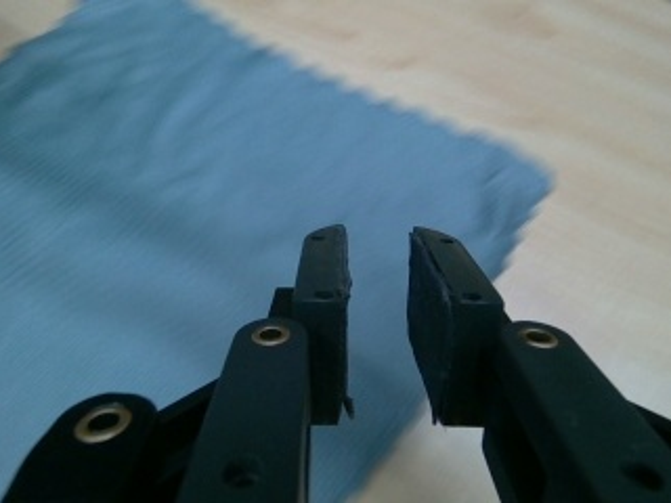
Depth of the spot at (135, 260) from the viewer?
about 16.4 centimeters
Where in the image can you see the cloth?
(110, 210)
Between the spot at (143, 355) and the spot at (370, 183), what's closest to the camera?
the spot at (143, 355)
